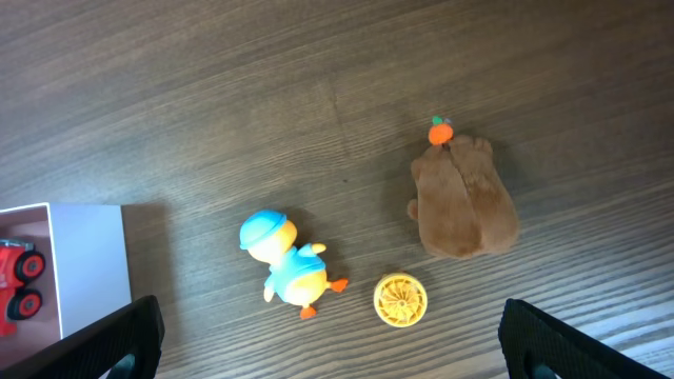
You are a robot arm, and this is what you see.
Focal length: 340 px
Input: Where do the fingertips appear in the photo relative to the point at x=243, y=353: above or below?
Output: Above
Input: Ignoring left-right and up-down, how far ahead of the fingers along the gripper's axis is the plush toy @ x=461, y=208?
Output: Roughly 0.171 m
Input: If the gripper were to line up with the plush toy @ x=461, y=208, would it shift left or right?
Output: Right
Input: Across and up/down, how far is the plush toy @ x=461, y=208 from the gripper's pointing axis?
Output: 0.101 m to the right, 0.057 m down
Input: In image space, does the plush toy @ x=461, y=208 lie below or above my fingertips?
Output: Above
